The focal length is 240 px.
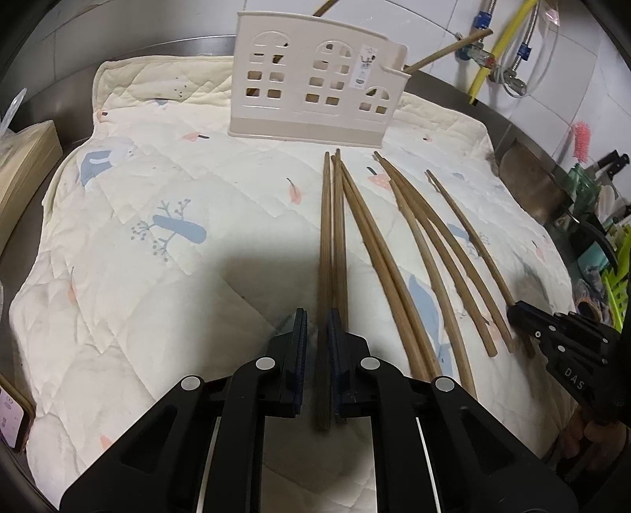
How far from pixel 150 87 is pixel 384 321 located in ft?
1.20

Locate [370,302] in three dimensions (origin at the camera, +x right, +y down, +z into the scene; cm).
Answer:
(3.3, 3.0, 14.6)

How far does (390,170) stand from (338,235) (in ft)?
0.41

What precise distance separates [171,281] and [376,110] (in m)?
0.27

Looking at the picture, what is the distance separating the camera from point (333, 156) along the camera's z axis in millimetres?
240

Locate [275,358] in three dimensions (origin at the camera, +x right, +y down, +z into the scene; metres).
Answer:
(-0.015, 0.037, 0.081)

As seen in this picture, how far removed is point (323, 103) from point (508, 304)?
10.58 inches

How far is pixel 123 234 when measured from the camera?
133mm

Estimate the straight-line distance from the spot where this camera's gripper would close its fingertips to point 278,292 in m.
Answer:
0.03

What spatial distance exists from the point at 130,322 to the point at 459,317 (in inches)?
8.39

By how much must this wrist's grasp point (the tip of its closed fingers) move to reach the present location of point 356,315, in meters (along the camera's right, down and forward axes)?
(0.023, 0.001, 0.009)

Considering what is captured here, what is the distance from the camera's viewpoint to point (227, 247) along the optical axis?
14.8 cm

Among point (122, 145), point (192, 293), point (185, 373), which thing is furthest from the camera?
point (122, 145)

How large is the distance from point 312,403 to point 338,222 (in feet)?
0.41

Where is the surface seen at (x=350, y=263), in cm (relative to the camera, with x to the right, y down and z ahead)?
(2.2, 0.6, 16.2)

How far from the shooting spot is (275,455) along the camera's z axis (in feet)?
0.27

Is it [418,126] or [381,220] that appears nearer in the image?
[381,220]

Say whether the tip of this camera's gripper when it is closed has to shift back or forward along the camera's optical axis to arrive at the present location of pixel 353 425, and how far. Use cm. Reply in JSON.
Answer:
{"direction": "back", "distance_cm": 3.1}

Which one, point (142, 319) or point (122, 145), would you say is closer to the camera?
point (142, 319)

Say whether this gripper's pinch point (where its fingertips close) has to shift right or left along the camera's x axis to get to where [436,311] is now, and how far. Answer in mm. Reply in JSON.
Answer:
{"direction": "right", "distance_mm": 81}

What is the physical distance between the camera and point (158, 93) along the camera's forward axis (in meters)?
0.21

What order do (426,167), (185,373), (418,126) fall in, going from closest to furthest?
(185,373) → (426,167) → (418,126)

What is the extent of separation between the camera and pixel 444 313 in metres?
0.15

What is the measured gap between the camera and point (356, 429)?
0.10 metres

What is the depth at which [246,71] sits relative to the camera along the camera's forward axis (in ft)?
0.58

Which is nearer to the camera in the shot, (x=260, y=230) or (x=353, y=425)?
(x=353, y=425)

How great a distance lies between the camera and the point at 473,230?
219 mm
